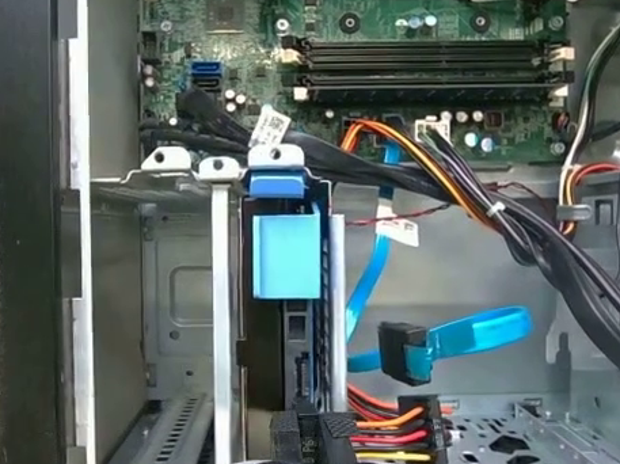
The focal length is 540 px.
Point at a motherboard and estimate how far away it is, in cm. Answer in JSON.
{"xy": [322, 10], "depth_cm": 30.7}
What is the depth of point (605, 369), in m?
0.27
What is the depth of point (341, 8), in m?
0.31
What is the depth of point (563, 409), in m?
0.32
